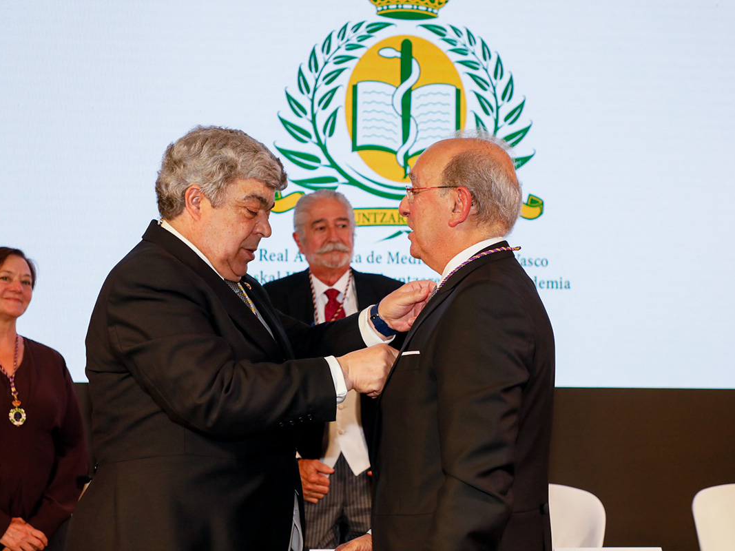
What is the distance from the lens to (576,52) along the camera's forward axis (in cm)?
414

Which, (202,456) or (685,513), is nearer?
(202,456)

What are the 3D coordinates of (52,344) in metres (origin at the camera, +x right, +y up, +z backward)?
(-1.80, -0.39, -3.97)

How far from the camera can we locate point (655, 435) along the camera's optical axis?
4.29m

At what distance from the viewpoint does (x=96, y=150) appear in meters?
4.02

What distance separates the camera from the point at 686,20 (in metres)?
4.18

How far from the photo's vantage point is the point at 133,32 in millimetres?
4046

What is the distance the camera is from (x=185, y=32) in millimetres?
4055

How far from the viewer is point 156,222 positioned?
190 cm

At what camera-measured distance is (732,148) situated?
4191 millimetres

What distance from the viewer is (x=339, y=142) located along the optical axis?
412 cm

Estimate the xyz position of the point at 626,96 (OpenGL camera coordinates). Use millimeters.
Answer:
(1543, 1069, -4165)

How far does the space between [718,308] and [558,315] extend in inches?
38.3

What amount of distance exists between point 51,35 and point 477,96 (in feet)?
8.19

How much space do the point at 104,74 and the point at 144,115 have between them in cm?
34

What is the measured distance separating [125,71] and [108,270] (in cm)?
115

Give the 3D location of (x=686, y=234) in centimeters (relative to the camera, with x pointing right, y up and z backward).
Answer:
(189, 24, -415)

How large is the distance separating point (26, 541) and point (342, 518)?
54.7 inches

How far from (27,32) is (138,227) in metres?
1.30

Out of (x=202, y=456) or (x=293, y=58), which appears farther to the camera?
(x=293, y=58)
